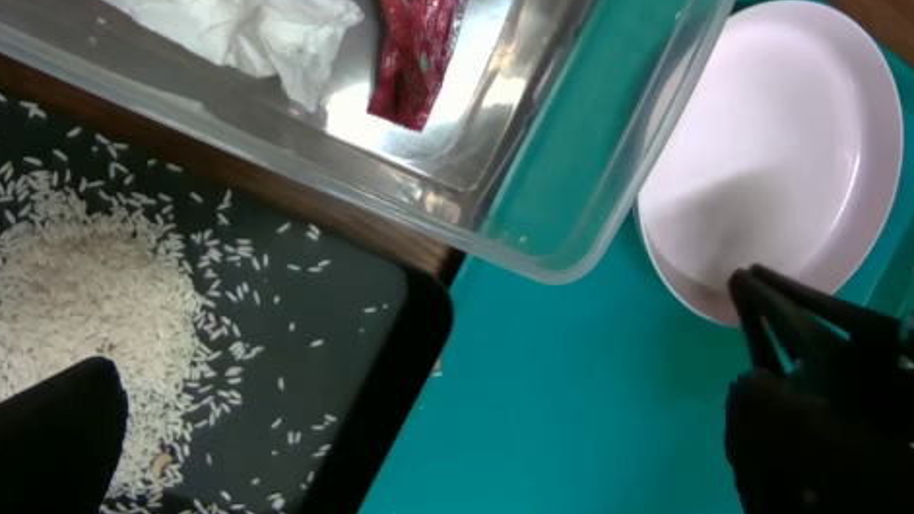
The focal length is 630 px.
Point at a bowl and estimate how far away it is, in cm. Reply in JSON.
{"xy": [769, 189], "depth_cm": 37.9}
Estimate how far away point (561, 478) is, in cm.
37.2
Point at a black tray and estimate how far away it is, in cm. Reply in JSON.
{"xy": [394, 361], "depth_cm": 32.7}
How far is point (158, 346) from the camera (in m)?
0.29
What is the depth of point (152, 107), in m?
0.26
